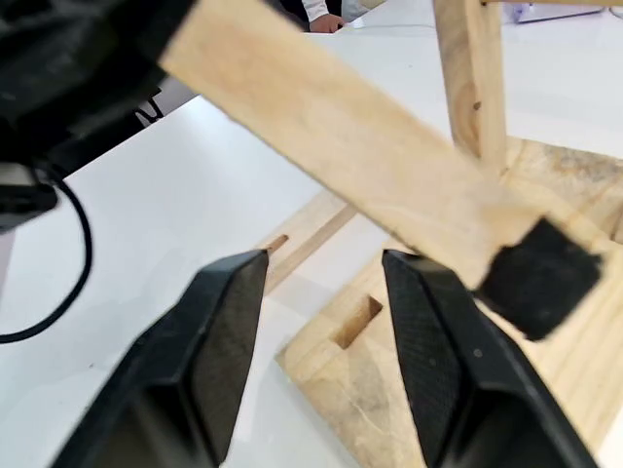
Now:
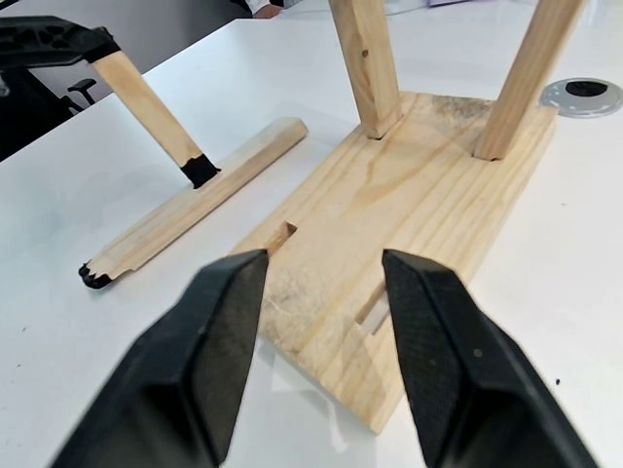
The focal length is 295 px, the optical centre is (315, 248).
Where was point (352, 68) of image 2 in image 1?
[458, 120]
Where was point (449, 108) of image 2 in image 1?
[569, 165]
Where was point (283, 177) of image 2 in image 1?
[356, 226]
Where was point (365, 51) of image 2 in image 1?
[478, 103]
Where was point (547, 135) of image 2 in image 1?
out of view
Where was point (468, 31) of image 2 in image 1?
[571, 57]
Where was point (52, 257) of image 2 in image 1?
[118, 290]
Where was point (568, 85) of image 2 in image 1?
out of view
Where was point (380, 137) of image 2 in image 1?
hidden
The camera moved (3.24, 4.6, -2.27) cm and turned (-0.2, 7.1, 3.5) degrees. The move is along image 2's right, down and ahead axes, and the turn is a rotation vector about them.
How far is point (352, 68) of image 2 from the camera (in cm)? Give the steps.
In image 1: (458, 120)
Lens distortion: small
Corrected for the turn = (458, 120) rotated by (0.2, -7.1, -3.5) degrees = (408, 118)
Disparity in x = 408 - 352 = 56 px
Pixels from centre = 408 - 315 = 93 px
Depth = (focal length · move right - pixels from centre · move ahead) / disparity = (295 · 3.24 - 93 · (-2.27)) / 56 = (955.8 - (-211.11)) / 56 = 1166.91 / 56 = 20.8 cm
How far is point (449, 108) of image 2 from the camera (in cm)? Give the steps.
In image 1: (569, 165)
Lens distortion: small
Corrected for the turn = (569, 165) rotated by (0.2, -7.1, -3.5) degrees = (507, 158)
Disparity in x = 507 - 449 = 58 px
Pixels from centre = 507 - 315 = 192 px
Depth = (focal length · move right - pixels from centre · move ahead) / disparity = (295 · 3.24 - 192 · (-2.27)) / 58 = (955.8 - (-435.84)) / 58 = 1391.64 / 58 = 24.0 cm
